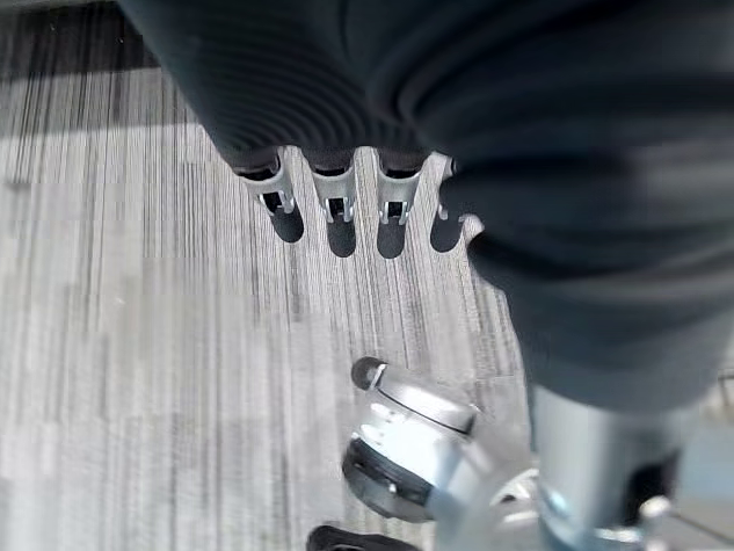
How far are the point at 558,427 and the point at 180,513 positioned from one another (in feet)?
1.923

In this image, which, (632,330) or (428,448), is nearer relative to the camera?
(632,330)

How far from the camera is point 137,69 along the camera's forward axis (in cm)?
69.3

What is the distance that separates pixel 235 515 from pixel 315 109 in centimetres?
57.9

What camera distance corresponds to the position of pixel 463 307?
57.6cm

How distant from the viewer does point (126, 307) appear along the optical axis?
565mm

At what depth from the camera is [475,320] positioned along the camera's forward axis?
22.47 inches

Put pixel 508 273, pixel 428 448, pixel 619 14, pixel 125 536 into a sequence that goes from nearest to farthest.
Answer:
pixel 619 14 < pixel 508 273 < pixel 428 448 < pixel 125 536

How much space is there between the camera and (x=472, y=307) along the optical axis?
1.891 feet

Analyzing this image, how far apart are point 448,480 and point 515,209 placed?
234 millimetres

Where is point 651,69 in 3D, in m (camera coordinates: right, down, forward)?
(0.035, -0.025, 0.045)

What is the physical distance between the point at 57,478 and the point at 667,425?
70.2cm

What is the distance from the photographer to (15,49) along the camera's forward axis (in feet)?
2.302

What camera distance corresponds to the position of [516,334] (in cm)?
8.1

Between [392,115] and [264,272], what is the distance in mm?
542

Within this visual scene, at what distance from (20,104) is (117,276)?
0.392 meters

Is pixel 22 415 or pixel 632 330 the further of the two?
pixel 22 415

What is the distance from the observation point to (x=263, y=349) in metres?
0.552

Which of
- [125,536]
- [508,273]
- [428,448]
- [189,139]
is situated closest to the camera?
[508,273]

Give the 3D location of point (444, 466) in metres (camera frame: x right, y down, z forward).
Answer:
(0.053, 0.132, 0.240)

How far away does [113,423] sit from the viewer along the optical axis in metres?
0.518

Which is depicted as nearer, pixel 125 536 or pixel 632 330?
pixel 632 330

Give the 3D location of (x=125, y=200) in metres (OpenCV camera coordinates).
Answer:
(-0.401, -0.124, 0.617)
